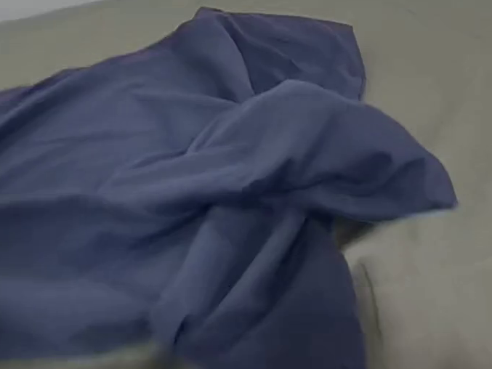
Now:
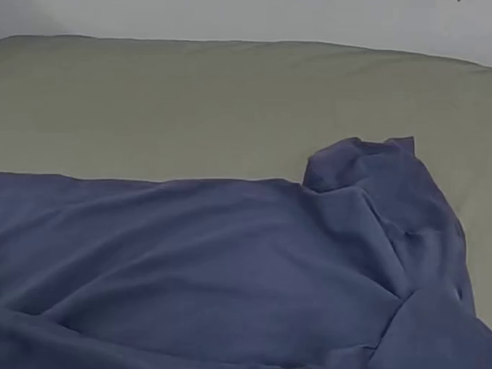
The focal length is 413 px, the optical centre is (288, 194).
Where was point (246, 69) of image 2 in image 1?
[137, 16]
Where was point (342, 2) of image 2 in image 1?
out of view
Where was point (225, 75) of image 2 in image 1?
[109, 28]
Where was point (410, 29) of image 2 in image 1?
out of view
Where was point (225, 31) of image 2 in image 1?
out of view
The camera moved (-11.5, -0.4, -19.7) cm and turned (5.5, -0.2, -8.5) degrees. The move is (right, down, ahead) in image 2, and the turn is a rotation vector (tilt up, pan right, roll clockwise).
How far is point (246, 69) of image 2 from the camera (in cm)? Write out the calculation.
Match in image 1: (137, 16)
Lens distortion: too large to triangulate
Depth by eye: about 82.7 cm
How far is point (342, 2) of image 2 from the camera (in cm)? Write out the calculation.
Match in image 1: out of view, so can't triangulate
Depth by eye: about 103.6 cm
